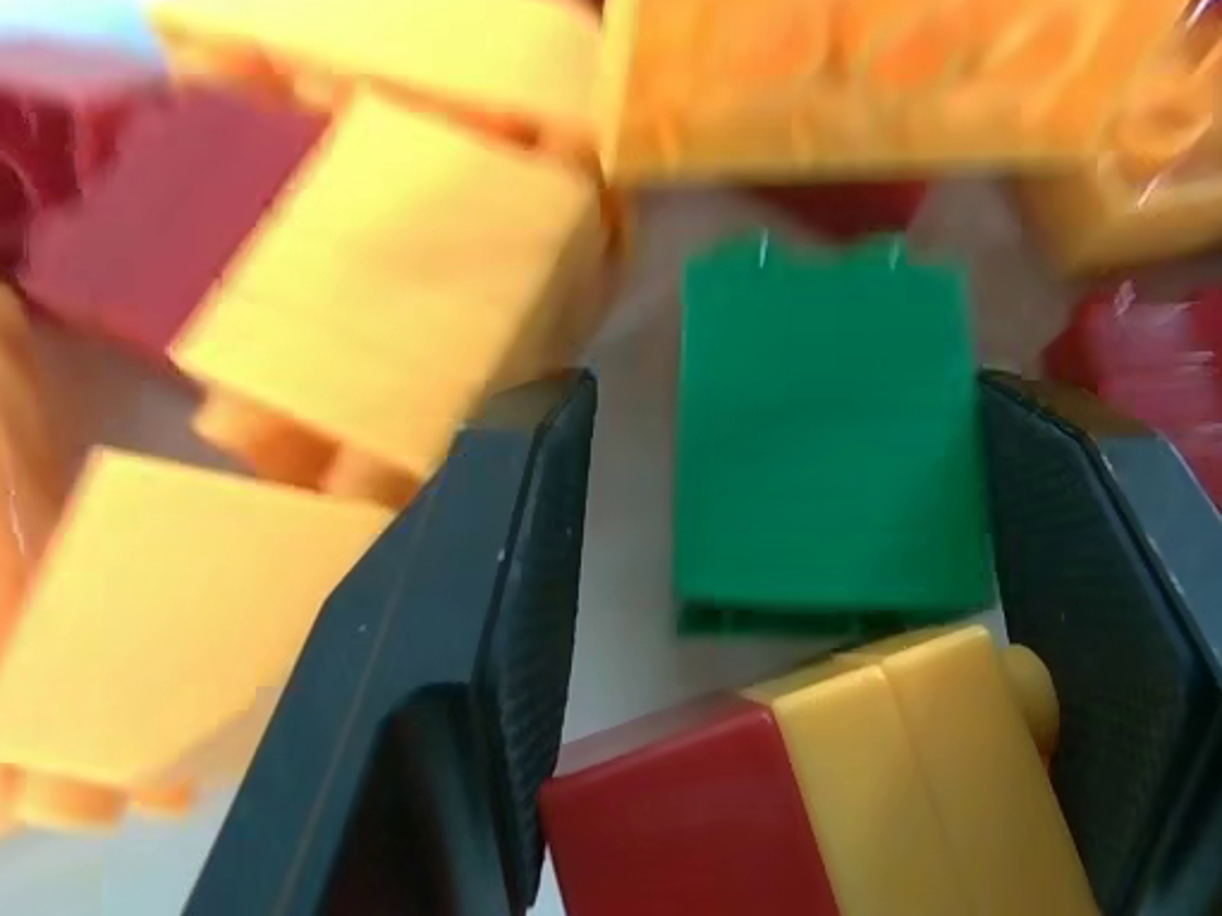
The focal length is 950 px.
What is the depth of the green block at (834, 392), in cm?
10.6
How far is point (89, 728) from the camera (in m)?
0.079
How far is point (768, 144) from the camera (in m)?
0.100
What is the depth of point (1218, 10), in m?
0.123
